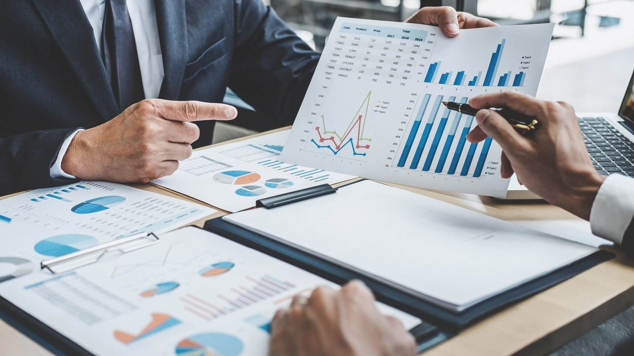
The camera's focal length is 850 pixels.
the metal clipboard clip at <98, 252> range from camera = 85.3 cm.
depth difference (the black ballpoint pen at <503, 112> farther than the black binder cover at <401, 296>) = 18.0 cm.
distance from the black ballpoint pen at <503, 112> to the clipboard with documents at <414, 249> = 20.6 cm.
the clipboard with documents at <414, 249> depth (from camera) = 84.1 cm.
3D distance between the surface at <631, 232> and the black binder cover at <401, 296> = 26.5 cm.
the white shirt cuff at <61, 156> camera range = 107.3 cm.
